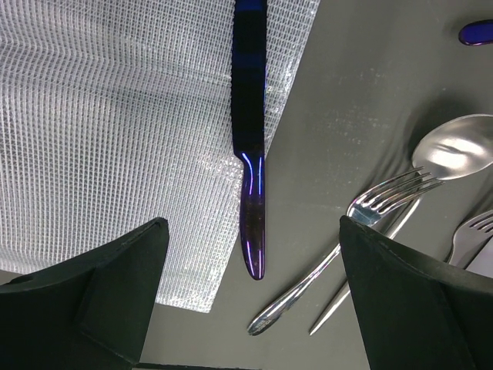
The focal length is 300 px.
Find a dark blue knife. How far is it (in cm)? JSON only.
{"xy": [250, 11], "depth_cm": 14.9}
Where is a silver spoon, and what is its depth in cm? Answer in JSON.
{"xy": [456, 150], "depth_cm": 17.1}
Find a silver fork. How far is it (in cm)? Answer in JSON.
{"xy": [396, 192], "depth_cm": 20.1}
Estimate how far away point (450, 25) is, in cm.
15.7
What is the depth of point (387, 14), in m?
0.15
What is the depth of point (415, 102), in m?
0.17
